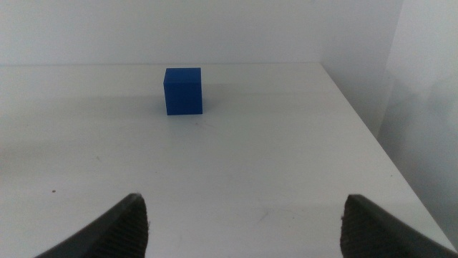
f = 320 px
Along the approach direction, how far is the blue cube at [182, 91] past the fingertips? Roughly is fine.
34 centimeters in the pointing direction.
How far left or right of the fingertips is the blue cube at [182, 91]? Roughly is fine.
It's 7 centimeters left.
